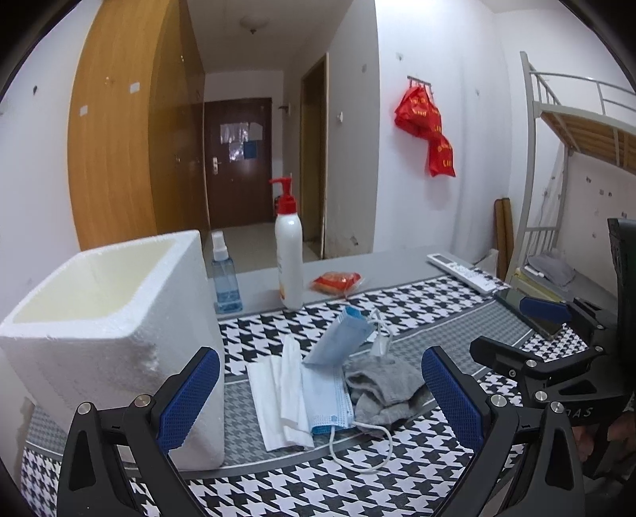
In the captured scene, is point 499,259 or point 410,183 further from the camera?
point 499,259

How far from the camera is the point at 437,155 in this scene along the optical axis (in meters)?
1.270

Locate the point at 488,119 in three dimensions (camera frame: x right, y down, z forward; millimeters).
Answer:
(1405, -1311, 1352)

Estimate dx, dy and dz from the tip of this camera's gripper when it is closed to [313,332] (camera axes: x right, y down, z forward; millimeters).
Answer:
(-9, 43, 204)

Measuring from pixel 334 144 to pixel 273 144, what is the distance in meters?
1.999

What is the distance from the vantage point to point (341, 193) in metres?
1.794

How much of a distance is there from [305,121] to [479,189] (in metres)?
1.917

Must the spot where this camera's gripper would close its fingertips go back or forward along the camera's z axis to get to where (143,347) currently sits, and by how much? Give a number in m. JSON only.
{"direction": "back", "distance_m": 0.041}

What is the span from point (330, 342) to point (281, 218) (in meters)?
0.188

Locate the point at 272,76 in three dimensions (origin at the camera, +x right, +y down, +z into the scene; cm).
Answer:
(-73.0, -307.9, 277.6)

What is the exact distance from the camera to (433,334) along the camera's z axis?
1.055 feet

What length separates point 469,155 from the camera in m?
1.442

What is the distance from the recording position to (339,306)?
393mm

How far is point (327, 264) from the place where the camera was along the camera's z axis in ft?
1.760

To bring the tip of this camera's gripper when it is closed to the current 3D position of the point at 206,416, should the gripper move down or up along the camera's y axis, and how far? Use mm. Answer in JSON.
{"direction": "down", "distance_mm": 71}

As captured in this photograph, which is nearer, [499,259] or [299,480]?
[299,480]

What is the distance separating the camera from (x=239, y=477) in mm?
148

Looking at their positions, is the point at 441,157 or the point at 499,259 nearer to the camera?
the point at 441,157

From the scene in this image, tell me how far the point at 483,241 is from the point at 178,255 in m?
2.366

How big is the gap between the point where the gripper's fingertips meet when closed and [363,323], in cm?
10.3

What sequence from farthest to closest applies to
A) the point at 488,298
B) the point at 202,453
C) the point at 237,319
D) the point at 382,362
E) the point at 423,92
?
the point at 423,92, the point at 488,298, the point at 237,319, the point at 382,362, the point at 202,453

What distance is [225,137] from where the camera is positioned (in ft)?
9.859

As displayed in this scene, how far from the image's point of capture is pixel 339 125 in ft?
5.276

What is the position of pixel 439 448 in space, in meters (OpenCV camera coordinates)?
(0.113, 0.162, 0.168)

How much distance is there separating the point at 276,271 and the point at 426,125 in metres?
1.272

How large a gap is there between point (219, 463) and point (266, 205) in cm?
383.5

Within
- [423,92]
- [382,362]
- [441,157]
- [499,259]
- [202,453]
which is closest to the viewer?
[202,453]
